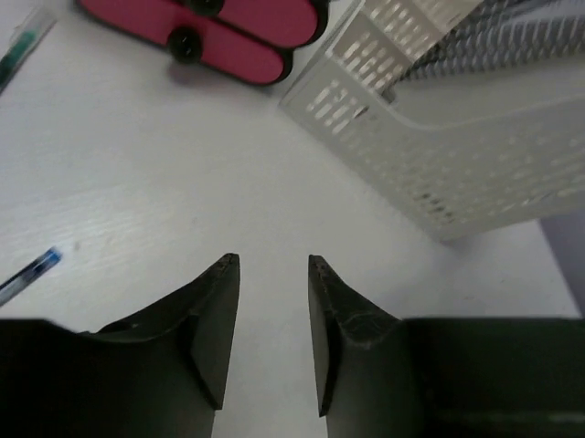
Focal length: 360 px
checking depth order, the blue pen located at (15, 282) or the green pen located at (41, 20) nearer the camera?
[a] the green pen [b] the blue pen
[b] the blue pen
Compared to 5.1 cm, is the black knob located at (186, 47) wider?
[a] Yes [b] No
[b] No
